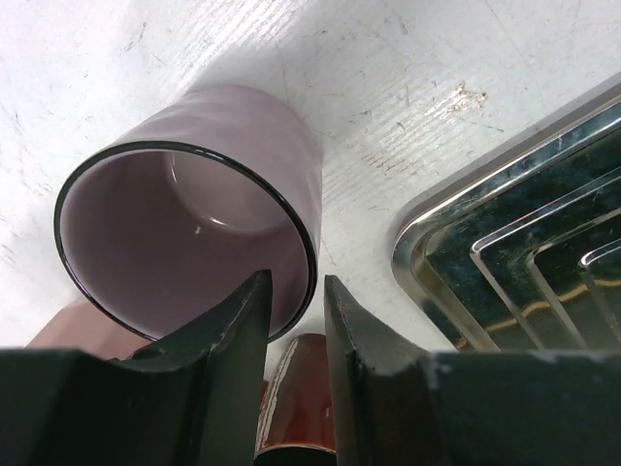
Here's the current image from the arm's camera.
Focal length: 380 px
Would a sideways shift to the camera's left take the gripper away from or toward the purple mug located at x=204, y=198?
Toward

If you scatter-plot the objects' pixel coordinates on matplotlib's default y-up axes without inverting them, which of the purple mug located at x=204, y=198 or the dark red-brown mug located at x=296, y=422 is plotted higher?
The dark red-brown mug

